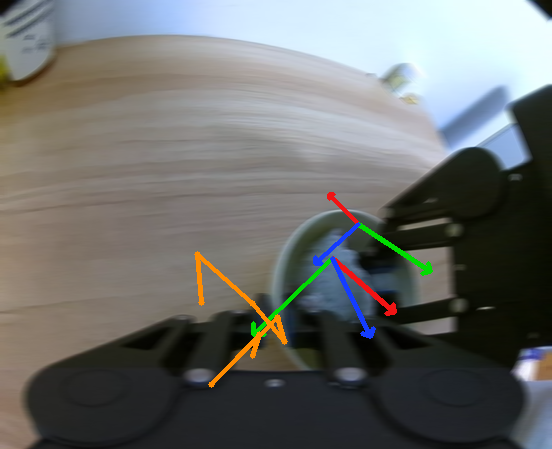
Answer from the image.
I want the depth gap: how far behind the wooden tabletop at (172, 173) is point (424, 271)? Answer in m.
0.084 m
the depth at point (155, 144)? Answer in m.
0.227 m
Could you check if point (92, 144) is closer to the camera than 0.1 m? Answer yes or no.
no
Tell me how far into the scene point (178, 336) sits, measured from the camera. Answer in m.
0.074 m
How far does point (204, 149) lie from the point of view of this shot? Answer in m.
0.244 m
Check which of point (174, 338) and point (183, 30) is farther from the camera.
point (183, 30)
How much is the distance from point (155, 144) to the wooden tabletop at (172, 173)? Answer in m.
0.038 m
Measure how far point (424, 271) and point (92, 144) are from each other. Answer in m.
0.419 m
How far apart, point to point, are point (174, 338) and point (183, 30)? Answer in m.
0.388 m
